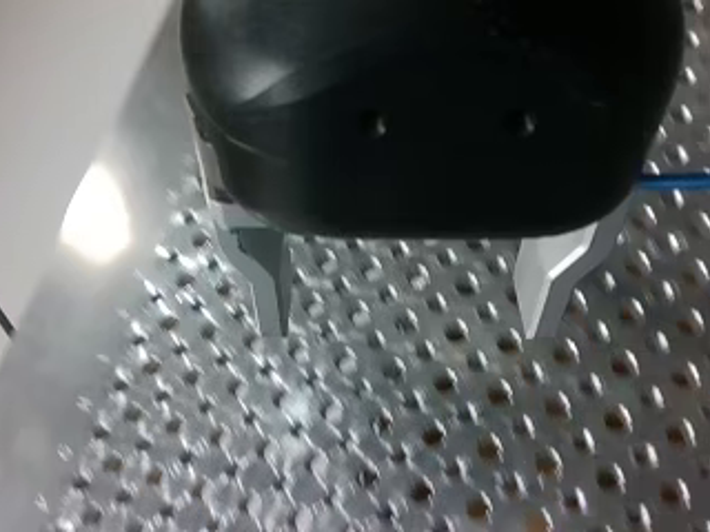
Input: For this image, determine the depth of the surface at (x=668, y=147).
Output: 27.5 cm
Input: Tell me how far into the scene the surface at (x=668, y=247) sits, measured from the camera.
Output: 25.8 cm
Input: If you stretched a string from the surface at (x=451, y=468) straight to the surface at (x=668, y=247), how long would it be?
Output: 11.8 cm
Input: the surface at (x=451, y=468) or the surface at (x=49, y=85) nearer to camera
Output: the surface at (x=451, y=468)
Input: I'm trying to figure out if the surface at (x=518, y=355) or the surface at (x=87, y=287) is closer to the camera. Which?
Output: the surface at (x=518, y=355)
